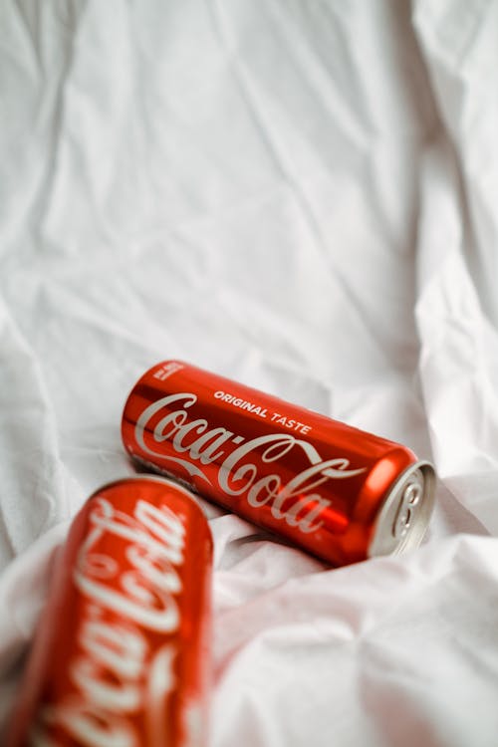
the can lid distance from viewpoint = 45.0 cm
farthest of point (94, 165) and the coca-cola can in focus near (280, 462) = point (94, 165)
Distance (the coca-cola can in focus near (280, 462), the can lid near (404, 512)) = 5.9 cm
